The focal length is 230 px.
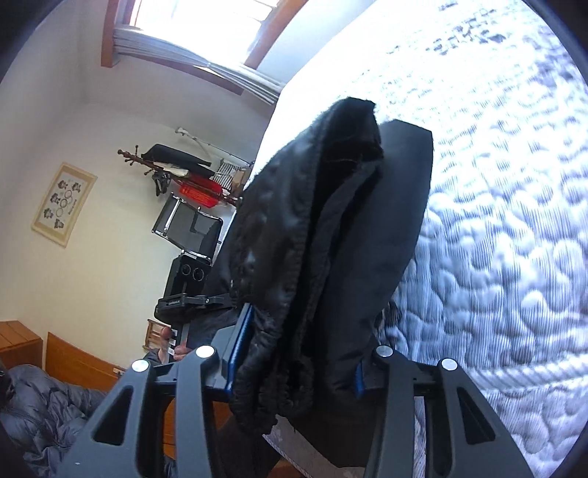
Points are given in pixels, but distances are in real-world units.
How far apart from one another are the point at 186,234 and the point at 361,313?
6.484ft

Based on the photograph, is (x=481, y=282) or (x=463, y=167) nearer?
(x=481, y=282)

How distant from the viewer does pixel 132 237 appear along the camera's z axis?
194.4cm

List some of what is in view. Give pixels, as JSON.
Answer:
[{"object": "pants", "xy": [330, 239]}, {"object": "mattress", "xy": [514, 220]}]

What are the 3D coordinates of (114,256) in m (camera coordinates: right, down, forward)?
(-1.884, 0.061, 1.811)

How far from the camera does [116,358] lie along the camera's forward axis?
5.386 ft

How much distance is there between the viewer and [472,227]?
0.385ft

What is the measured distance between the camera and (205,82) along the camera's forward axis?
68.28 inches

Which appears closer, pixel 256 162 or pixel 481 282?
pixel 481 282

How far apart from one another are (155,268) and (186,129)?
1707 mm

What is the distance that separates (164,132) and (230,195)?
1234mm

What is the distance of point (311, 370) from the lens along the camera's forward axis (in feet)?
0.28

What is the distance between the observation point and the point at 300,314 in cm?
8.5

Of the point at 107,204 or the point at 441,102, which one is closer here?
the point at 441,102

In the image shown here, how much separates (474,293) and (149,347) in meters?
2.61

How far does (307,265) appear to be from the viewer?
0.08 meters

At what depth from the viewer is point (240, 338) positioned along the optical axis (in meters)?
0.09

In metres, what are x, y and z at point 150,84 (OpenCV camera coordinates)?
(-1.595, -1.845, 1.612)
